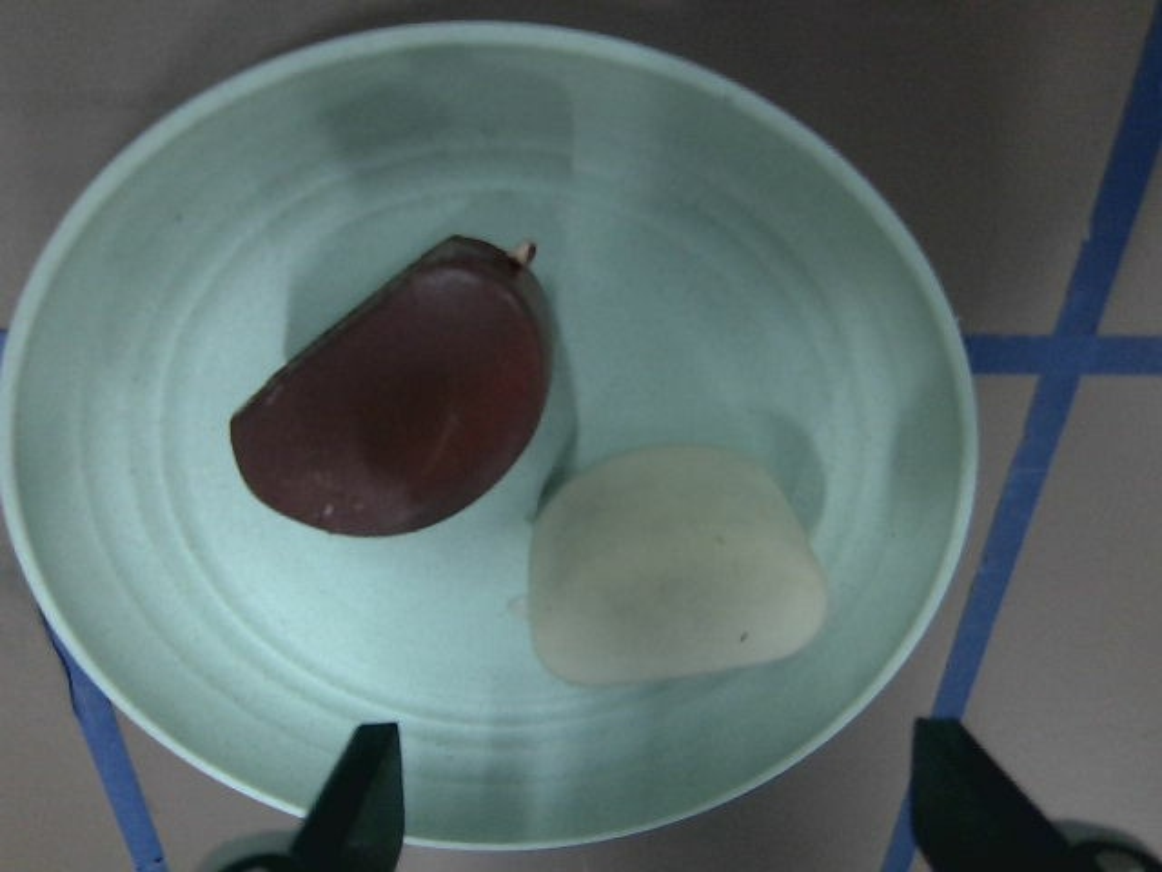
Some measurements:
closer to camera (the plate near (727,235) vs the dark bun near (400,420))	The dark bun
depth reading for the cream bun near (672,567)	0.163 meters
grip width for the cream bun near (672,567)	0.058 meters
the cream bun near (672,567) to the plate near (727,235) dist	0.067 meters
